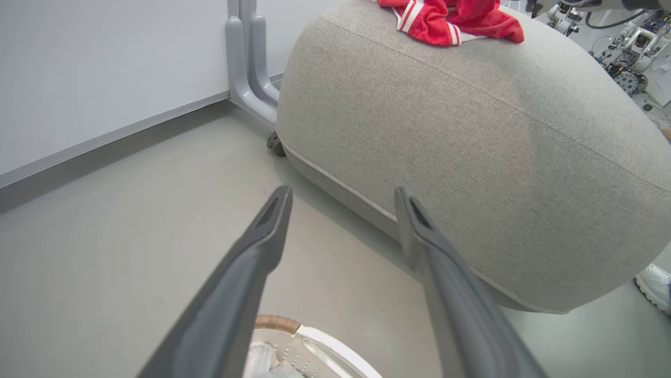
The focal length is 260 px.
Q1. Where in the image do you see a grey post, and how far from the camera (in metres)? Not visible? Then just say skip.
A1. (246, 63), 0.608 m

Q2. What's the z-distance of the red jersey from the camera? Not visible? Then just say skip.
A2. Roughly 0.334 m.

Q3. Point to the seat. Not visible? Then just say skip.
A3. (472, 130)

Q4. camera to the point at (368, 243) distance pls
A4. Roughly 0.515 m.

